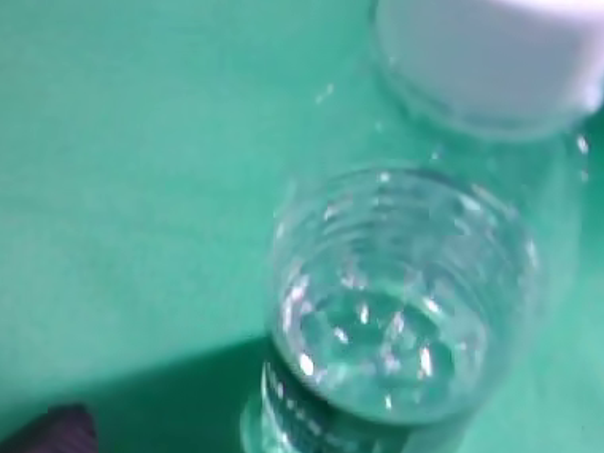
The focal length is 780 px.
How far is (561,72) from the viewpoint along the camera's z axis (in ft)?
0.28

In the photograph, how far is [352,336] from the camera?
150mm

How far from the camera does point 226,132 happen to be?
30.3cm

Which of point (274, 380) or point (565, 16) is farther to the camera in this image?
point (274, 380)

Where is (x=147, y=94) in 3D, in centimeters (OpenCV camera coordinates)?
(-5.9, -5.1, 31.2)

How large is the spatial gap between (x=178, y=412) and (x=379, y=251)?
133 mm

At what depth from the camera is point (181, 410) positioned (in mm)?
245

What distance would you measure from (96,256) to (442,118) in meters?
0.20

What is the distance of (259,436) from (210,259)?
0.07m

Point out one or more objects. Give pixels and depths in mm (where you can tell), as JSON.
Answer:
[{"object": "white cap", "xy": [520, 0], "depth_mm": 83}, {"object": "clear water bottle", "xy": [385, 326]}]

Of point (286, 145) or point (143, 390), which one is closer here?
point (143, 390)

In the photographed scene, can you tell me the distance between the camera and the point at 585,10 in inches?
3.29

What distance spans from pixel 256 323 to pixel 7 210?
3.77 inches

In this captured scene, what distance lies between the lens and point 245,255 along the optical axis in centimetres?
27.5

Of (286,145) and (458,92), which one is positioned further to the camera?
(286,145)

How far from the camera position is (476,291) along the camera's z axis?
139mm

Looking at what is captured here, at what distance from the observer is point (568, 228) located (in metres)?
0.28

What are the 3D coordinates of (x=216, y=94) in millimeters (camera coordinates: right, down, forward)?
(-33, -51, 313)
